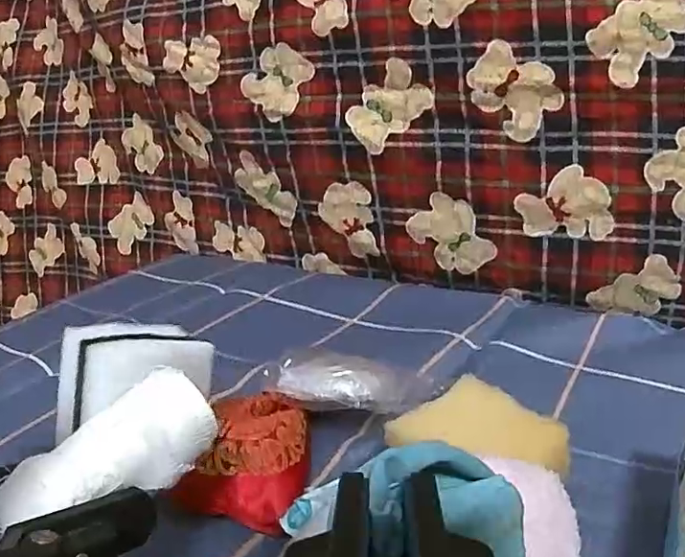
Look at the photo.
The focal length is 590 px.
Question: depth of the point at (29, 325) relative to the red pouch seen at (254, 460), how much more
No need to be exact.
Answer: 22 centimeters.

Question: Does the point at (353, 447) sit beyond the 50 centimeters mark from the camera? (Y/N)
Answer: N.

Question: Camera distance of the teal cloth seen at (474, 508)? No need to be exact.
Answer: 11 centimeters.

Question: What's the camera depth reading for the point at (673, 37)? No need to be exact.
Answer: 33 centimeters.

